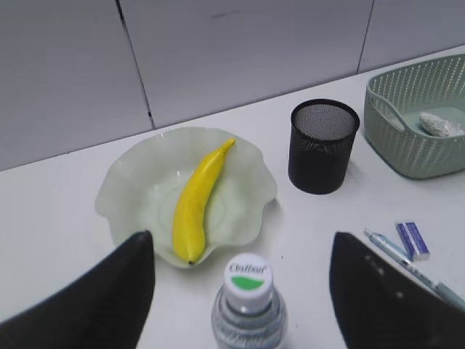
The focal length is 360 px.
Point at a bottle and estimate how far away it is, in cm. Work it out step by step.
Position in the image: (249, 315)
Edge pixels: (214, 301), (283, 301)
Size in the image = 283 - 214 = 69 px
Physical size ≈ 5.1 cm
Depth = focal length × physical size / size in the image = 360 × 5.1 / 69 = 26.6 cm
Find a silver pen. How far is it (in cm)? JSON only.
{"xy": [380, 240], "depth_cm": 42.2}
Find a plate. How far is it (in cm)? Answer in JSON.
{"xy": [144, 183], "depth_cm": 48.4}
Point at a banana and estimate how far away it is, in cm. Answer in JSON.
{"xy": [189, 212], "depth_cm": 40.3}
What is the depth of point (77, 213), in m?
0.476
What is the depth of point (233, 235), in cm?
40.8
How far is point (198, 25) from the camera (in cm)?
51.9
